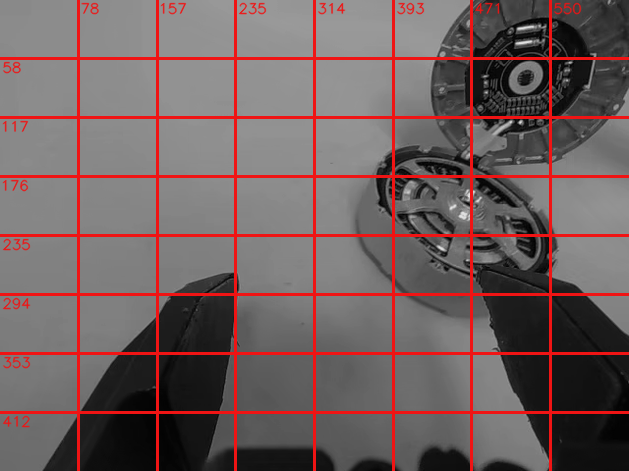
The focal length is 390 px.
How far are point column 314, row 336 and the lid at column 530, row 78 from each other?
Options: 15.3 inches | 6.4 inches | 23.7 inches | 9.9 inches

6.4 inches

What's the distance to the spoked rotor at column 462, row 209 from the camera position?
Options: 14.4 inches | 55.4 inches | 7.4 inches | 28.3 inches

7.4 inches

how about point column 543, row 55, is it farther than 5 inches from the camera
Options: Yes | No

Yes

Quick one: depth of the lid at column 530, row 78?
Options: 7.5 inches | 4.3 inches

7.5 inches

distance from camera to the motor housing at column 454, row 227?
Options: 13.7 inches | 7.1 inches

7.1 inches

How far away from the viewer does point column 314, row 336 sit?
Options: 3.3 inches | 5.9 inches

5.9 inches

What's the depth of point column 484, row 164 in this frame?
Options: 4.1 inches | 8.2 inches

8.2 inches

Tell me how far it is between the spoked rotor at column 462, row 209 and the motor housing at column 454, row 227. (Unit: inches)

0.5 inches

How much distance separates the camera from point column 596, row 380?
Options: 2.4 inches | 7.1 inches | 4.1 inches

2.4 inches

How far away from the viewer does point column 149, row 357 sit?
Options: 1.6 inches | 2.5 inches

2.5 inches

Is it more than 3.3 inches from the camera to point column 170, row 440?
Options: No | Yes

No

